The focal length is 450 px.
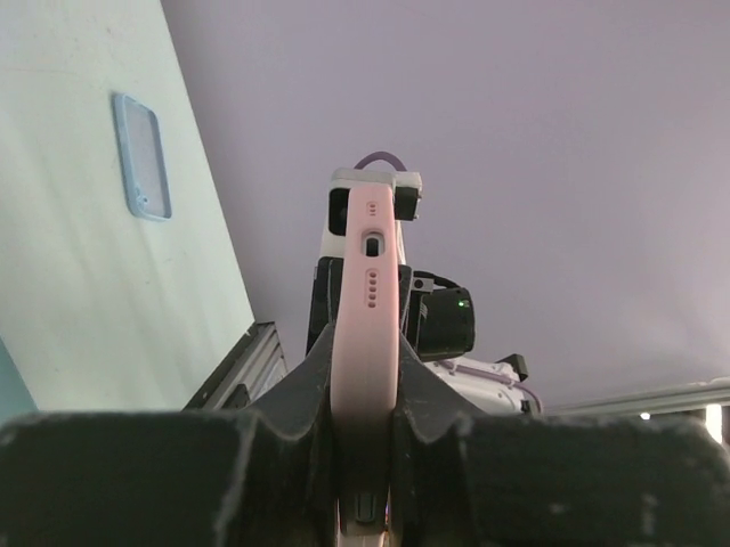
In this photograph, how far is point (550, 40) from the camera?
2.390 feet

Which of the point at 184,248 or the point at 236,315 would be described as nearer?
the point at 184,248

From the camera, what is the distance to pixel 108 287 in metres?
0.460

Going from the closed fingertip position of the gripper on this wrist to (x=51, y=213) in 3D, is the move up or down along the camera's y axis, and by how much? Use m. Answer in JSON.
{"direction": "up", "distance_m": 0.076}

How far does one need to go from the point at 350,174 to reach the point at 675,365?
0.897 meters

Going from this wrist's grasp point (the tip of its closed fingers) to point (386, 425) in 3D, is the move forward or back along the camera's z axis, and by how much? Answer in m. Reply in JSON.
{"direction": "back", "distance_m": 0.061}

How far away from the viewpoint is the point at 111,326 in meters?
0.454

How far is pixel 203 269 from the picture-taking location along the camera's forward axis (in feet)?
2.206

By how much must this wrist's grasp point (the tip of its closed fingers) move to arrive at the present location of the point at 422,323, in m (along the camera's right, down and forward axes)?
(0.045, 0.020, 0.215)

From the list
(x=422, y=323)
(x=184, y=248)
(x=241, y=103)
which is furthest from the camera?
(x=241, y=103)

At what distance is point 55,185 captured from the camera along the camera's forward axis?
413mm

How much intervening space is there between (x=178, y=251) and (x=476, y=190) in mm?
513

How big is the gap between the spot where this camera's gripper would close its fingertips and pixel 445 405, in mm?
72

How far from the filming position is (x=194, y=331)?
2.018 ft

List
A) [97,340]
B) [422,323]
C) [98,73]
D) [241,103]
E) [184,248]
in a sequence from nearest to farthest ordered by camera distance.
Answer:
1. [422,323]
2. [97,340]
3. [98,73]
4. [184,248]
5. [241,103]

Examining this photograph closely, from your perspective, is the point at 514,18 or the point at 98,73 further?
the point at 514,18

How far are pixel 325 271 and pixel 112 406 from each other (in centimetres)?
29.6

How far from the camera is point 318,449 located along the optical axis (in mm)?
73

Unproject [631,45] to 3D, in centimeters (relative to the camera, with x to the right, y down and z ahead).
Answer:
(42.9, -38.0, 72.1)

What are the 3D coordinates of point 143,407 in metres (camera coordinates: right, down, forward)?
(-0.245, 0.142, 0.480)

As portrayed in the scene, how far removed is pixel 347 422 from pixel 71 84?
1.743 feet

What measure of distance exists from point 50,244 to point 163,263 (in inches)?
6.84

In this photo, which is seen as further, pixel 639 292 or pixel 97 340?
pixel 639 292

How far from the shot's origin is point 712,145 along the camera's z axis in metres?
0.758

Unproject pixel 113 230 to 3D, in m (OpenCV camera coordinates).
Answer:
(-0.280, -0.051, 0.484)

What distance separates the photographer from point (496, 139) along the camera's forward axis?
2.560 ft

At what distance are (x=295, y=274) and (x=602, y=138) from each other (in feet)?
2.003
